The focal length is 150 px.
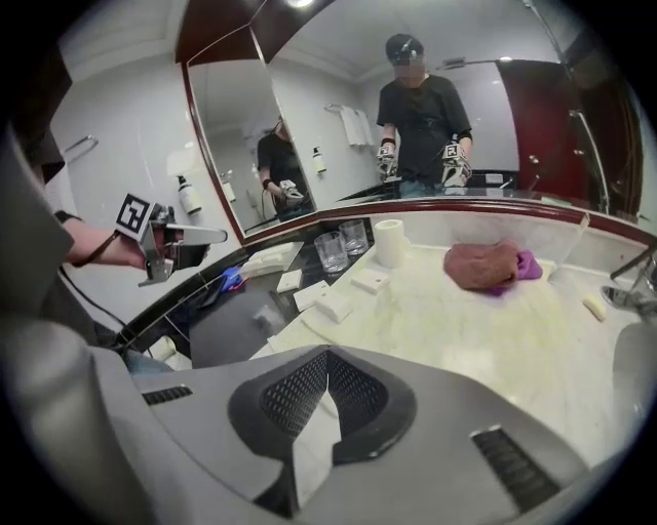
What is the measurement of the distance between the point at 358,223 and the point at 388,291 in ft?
0.868

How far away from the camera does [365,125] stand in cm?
116.4

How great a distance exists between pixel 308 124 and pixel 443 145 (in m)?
0.848

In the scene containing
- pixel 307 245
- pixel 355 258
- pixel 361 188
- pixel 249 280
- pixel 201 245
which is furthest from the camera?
pixel 361 188

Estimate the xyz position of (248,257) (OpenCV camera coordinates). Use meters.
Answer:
(-0.402, -0.041, 0.706)

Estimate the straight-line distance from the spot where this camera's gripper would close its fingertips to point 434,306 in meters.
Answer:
0.227

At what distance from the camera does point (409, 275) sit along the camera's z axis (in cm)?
32.5

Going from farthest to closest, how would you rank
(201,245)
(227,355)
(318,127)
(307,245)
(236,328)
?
(318,127) → (307,245) → (236,328) → (227,355) → (201,245)

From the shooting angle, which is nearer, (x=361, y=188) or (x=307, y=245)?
(x=307, y=245)

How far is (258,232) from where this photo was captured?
25.59 inches

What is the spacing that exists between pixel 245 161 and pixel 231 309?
5.878 feet

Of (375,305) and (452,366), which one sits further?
(375,305)

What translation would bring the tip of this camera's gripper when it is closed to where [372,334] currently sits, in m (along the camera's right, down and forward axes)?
(0.072, 0.056, 0.124)

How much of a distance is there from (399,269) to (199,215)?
76.4 centimetres

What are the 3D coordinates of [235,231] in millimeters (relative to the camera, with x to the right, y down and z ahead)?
(-437, -161, 636)

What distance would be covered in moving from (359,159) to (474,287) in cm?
145.6

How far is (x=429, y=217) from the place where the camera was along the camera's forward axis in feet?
1.143

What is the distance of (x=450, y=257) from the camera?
0.979 feet

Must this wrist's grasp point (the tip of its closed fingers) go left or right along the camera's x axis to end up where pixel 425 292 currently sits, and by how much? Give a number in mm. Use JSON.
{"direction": "right", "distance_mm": 188}

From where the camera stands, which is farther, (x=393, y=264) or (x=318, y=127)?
(x=318, y=127)

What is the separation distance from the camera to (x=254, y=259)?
1.924 ft

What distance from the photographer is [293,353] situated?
0.094 meters

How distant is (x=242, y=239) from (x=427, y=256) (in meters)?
0.732

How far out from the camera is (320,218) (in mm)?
611

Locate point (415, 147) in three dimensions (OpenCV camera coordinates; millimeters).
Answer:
(490, -695, 704)

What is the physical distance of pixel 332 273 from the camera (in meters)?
0.428

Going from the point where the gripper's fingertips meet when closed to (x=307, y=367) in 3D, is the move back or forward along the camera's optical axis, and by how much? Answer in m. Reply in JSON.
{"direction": "back", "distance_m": 0.023}
